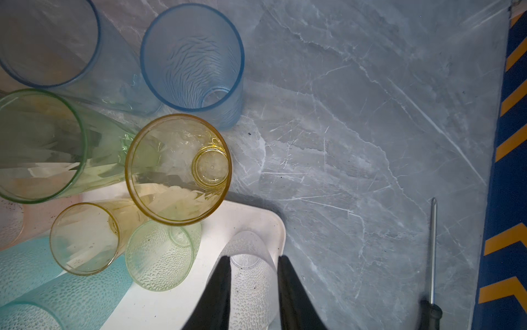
Q1. Estimate the distance between the fingertips and the white tray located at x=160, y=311.
a. 19.7 in
b. 11.1 in
A1. b.

